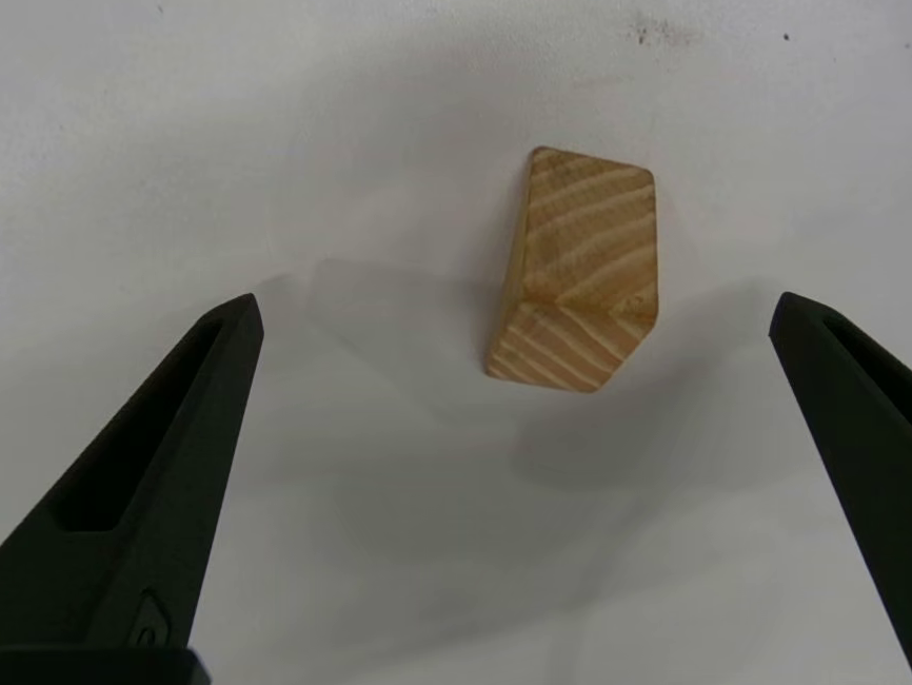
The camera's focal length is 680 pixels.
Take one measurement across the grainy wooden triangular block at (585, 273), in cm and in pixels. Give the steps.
Actual size ≈ 4.7 cm
Edge pixels: (560, 388), (610, 161)
Size in pixels = √((610 − 560)² + (388 − 161)²) = 232 px
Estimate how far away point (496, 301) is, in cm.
14.4
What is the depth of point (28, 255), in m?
0.137
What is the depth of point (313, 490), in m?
0.155
